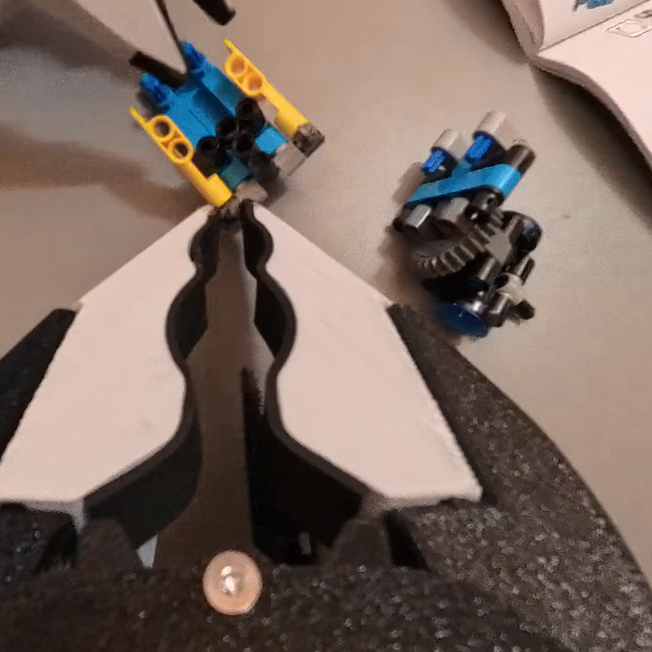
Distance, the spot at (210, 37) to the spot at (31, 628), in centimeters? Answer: About 18.4 centimeters, straight-line.
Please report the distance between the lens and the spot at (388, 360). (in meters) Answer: Somewhere near 0.088 meters.
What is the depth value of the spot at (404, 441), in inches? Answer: It's about 3.0 inches away.
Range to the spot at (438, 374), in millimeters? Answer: Its depth is about 87 millimeters.
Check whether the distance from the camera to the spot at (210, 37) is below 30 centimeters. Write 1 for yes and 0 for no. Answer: 1
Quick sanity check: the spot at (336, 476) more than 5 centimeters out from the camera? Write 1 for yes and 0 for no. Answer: 1
